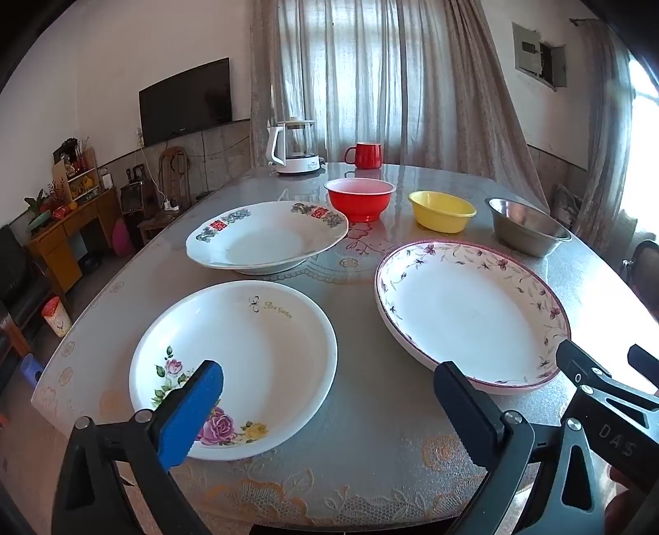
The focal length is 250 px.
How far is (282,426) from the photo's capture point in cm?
11.6

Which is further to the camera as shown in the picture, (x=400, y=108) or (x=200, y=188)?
(x=200, y=188)

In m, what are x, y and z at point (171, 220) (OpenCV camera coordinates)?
(-1.228, -0.530, 1.680)

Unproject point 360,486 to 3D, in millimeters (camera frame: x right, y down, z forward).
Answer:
(19, 112, 109)

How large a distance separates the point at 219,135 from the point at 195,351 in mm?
2197

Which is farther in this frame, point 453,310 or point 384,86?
point 384,86

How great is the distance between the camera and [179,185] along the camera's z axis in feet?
6.206

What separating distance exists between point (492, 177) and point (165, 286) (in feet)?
6.539

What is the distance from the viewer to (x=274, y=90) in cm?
145.2

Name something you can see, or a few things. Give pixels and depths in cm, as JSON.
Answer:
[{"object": "rose plate", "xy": [262, 342], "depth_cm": 19.1}]

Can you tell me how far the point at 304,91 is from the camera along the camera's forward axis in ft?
4.776

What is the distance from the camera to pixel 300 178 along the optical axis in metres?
0.649

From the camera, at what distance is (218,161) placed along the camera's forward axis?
1862mm

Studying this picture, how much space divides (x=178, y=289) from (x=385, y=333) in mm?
231

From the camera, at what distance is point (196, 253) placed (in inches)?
9.91

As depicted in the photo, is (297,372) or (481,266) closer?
(297,372)

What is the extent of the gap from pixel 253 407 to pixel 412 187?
0.596 metres

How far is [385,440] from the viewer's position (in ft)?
0.431
